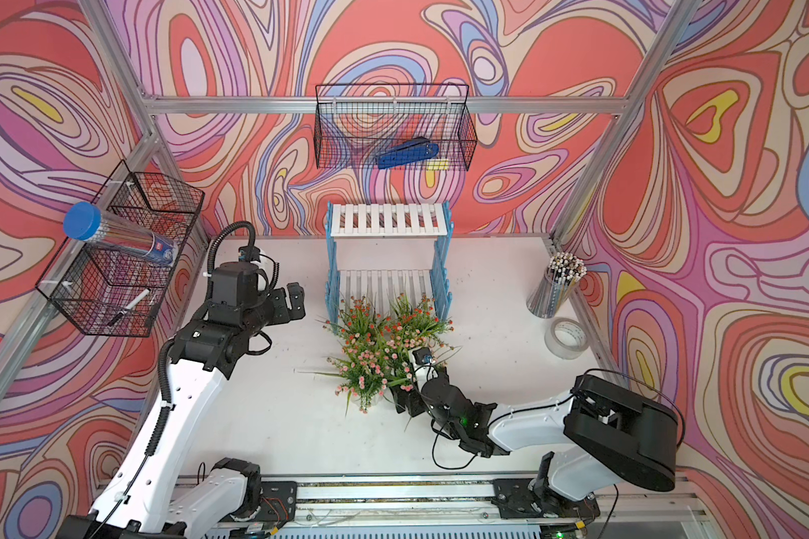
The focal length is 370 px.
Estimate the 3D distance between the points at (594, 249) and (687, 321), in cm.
35.9
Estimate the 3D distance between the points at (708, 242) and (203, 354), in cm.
92.2
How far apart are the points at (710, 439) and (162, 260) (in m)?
1.159
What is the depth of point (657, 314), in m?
0.838
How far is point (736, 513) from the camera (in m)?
0.675
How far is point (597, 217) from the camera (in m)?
1.061
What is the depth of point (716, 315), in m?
0.698
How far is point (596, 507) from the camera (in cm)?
73.5
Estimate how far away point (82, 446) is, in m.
0.736
